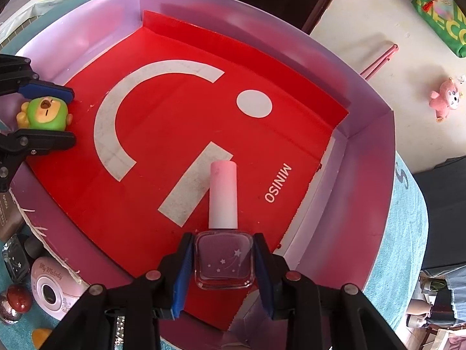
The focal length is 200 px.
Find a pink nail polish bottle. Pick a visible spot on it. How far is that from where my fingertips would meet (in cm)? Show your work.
Where the fingertips would meet: pixel (224, 243), depth ~ 12.9 cm
Pink nail polish bottle: pixel (223, 258), depth ~ 10.5 cm
Ahead = object depth - fingertip depth = 10.5 - 12.9 = -2.4 cm
Right of the fingertips ~ -0.1 cm
Down from the fingertips ~ 0.2 cm
Total distance = sqrt(ahead**2 + right**2 + down**2) = sqrt((-2.4)**2 + (-0.1)**2 + 0.2**2) = 2.4 cm
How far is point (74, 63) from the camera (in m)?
0.14
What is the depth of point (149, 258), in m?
0.12
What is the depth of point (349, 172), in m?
0.14
